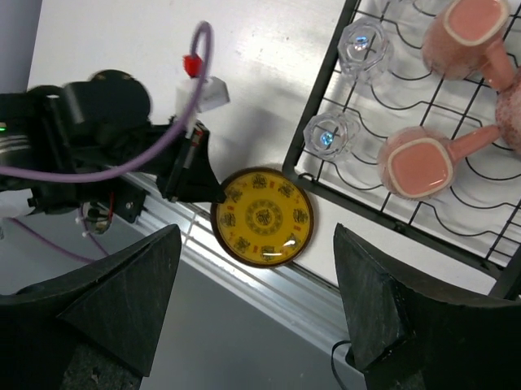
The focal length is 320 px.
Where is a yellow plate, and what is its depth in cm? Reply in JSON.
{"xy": [263, 223], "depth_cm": 47.2}
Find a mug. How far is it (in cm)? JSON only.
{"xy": [464, 44], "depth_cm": 26.8}
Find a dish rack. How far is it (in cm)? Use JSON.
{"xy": [470, 223], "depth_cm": 36.5}
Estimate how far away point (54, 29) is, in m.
0.60
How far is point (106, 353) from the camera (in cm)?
8.1
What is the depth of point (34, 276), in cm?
70.8
